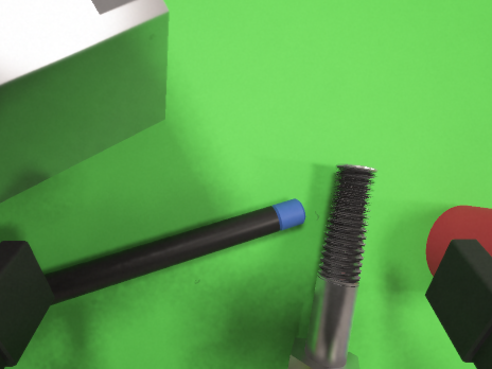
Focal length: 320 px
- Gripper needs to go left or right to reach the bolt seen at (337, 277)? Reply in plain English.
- Right!
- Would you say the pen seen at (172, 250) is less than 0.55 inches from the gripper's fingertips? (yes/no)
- No.
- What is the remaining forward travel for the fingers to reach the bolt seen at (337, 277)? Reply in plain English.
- 0.7 inches from the fingertips.
